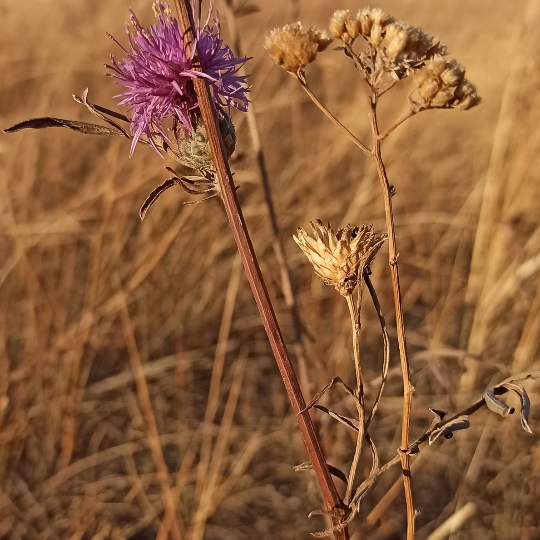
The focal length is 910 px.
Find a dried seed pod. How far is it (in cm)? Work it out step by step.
Location: (339, 252)
Endpoints: (292, 238), (372, 259)
Span in pixels = sqrt((372 - 292)^2 + (259 - 238)^2) = 83 px
True span ≈ 2.2 cm
Distance = focal length * true span / span in pixels = 910 * 2.2 / 83 = 24.1 cm
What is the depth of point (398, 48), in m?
0.26
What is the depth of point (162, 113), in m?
0.25
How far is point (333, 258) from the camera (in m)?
0.24
